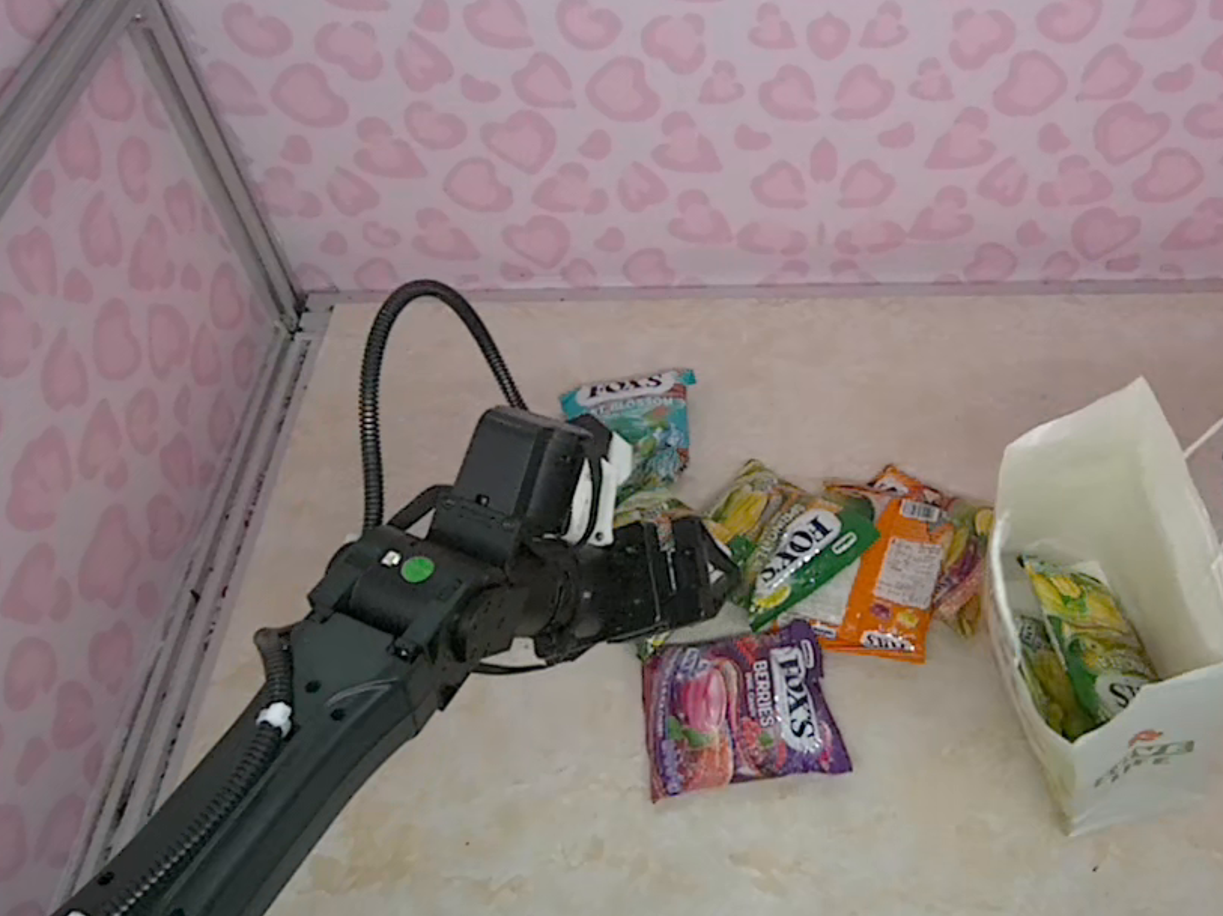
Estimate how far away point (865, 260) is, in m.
1.24
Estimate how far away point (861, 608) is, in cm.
95.0
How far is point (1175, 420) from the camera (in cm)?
73.7
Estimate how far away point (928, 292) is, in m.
1.25
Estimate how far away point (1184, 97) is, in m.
1.08
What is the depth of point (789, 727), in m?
0.89
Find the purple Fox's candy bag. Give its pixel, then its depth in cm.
(719, 709), 88.8 cm
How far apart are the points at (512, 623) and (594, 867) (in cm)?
36.5
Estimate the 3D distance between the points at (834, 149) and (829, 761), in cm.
58.7
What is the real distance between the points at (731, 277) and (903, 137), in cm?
25.1
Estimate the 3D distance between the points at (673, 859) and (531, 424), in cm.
42.9
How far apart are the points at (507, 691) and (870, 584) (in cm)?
31.5
